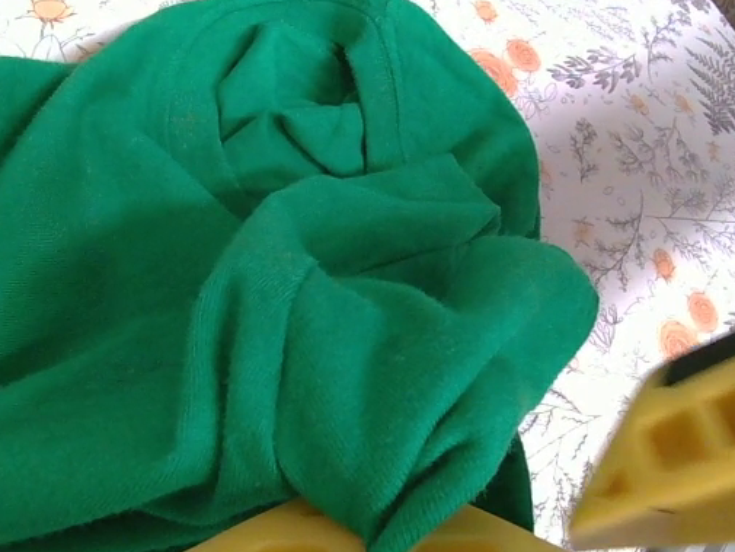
Prompt: Distance of the spot at x=173, y=290 from the lens in cm? Tell me briefly.
Response: The depth is 16.6 centimeters.

Prompt: Need depth of the spot at x=106, y=3 from the camera. [cm] Tell me briefly.
Response: Depth: 25.6 centimeters.

Prompt: Checking: how far is the spot at x=715, y=222 from my camera right now in cm? Tell me briefly.
Response: Roughly 40.5 centimeters.

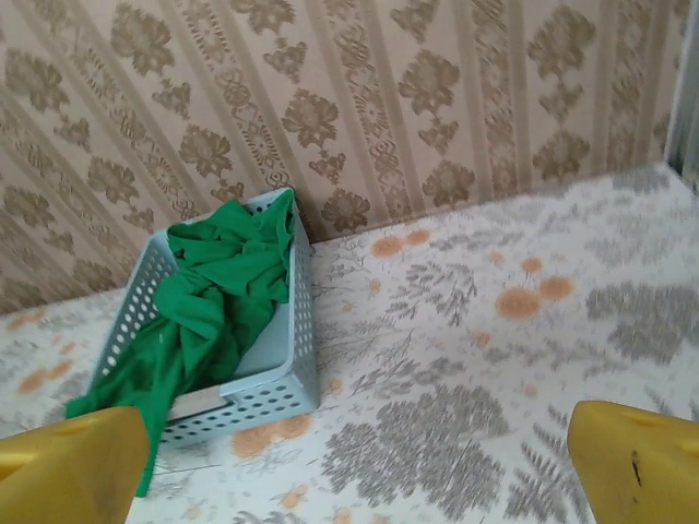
Prompt: Distance of the spot at x=188, y=278 from the lens in cm? Tell me briefly.
Response: The depth is 46.6 centimeters.

Prompt: Need depth of the spot at x=131, y=104 from the camera. [cm] Tell me briefly.
Response: Depth: 49.3 centimeters.

Prompt: Checking: how far is the spot at x=154, y=167 from my camera right now in cm? Tell me briefly.
Response: Roughly 54.7 centimeters.

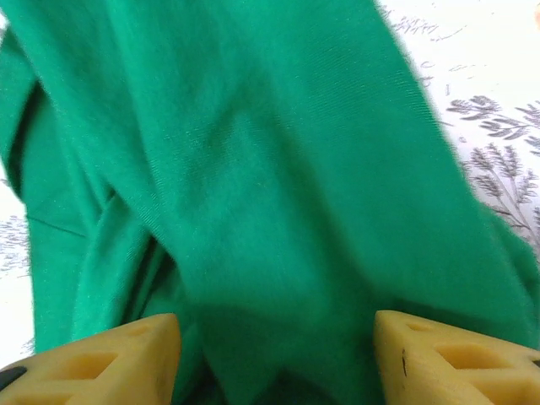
Prompt: Distance of the spot at x=513, y=150 from the lens in cm? Tell me briefly.
Response: The depth is 19.9 centimeters.

Prompt: Need depth of the spot at x=439, y=278 from the camera. [cm] Tell me briefly.
Response: Depth: 9.1 centimeters.

Prompt: Checking: how far is the spot at x=382, y=113 from my camera right now in cm? Tell me briefly.
Response: Roughly 9.2 centimeters.

